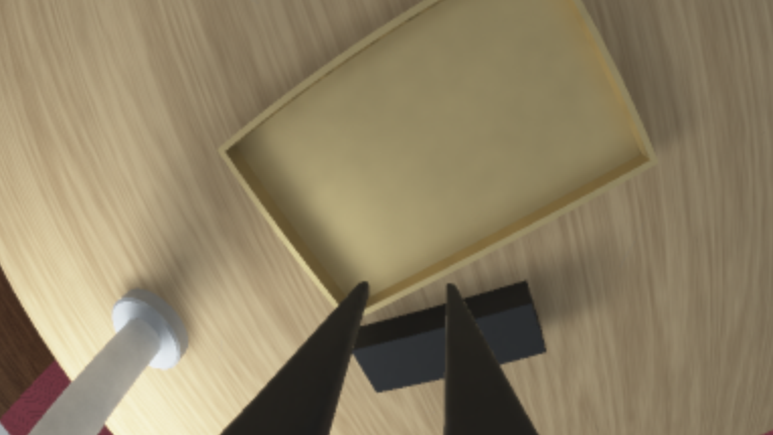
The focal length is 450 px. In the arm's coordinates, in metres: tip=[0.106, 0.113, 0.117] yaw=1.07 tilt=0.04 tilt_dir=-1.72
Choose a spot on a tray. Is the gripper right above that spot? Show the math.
Tray: pixel (444, 134)
Where the gripper would land: (444, 128)
Error right in the image ≈ 0.000 m
Error up in the image ≈ -0.004 m
Image right, in the arm's axes = (cos(yaw), sin(yaw)) = (cos(1.07), sin(1.07)) = (0.480, 0.877)
Image up, in the arm's axes = (-sin(yaw), cos(yaw)) = (-0.877, 0.480)
Move = error right × image right + error up × image up = 0.000 × (0.480, 0.877) + (-0.004) × (-0.877, 0.480) = (0.004, -0.002) m
Target = tip + move = (0.106, 0.113) + (0.004, -0.002) = (0.110, 0.111) m
Distance to move = √(0.004² + (-0.002)²) = 0.004 m
Lined up (within 0.02 m)? 0.004 < 0.02, so yes
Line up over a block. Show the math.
Block: pixel (421, 338)
Where the gripper would land: (444, 128)
Error right in the image ≈ -0.014 m
Error up in the image ≈ -0.153 m
Image right, in the arm's axes = (cos(yaw), sin(yaw)) = (cos(1.07), sin(1.07)) = (0.480, 0.877)
Image up, in the arm's axes = (-sin(yaw), cos(yaw)) = (-0.877, 0.480)
Move = error right × image right + error up × image up = -0.014 × (0.480, 0.877) + (-0.153) × (-0.877, 0.480) = (0.127, -0.086) m
Target = tip + move = (0.106, 0.113) + (0.127, -0.086) = (0.233, 0.027) m
Distance to move = √(0.127² + (-0.086)²) = 0.153 m
Lined up to begin with (within 0.02 m)? 0.153 ≥ 0.02, so no
